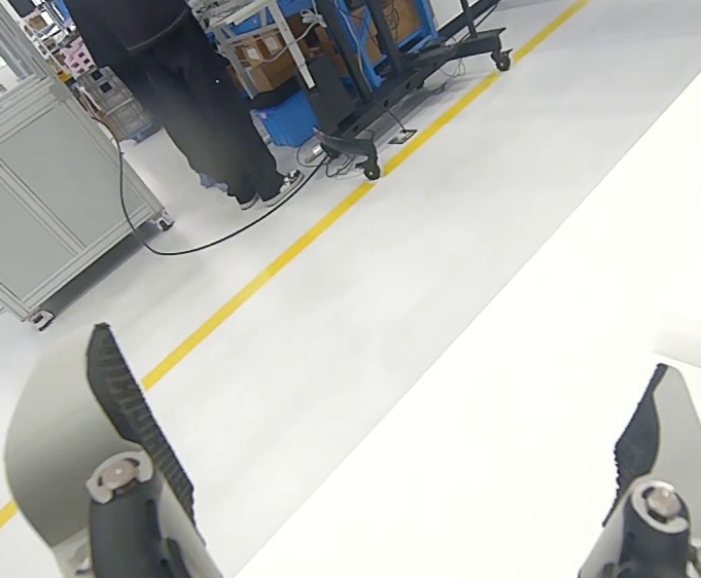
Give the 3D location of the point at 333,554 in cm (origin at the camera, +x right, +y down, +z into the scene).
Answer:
(-1.3, 18.5, 32.7)

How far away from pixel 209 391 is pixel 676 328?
1.53 metres

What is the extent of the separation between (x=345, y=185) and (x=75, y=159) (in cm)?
145.5

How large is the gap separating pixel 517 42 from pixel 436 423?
3005 millimetres

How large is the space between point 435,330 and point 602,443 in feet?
3.53

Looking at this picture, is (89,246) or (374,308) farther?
(89,246)

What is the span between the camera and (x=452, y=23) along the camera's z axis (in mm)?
3300

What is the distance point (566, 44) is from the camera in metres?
2.52

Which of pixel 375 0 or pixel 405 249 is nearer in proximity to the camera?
pixel 405 249

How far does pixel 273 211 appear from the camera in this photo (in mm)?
2535

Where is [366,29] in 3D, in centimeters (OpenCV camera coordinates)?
(9.7, -146.4, 293.0)

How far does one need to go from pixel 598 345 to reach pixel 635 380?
42mm

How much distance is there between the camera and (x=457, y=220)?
174.5 centimetres

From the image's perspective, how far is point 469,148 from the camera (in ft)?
6.95

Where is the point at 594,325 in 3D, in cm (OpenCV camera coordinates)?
(19.3, 2.8, 37.4)

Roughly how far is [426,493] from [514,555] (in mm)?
75

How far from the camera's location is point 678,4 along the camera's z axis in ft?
7.62

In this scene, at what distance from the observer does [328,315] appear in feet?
5.45

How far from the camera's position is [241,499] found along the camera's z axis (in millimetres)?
1232

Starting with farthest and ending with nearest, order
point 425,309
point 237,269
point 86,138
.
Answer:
point 86,138
point 237,269
point 425,309

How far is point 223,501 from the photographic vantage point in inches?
49.45

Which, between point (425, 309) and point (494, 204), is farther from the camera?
point (494, 204)

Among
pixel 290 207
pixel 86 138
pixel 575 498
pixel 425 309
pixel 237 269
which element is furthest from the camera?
pixel 86 138
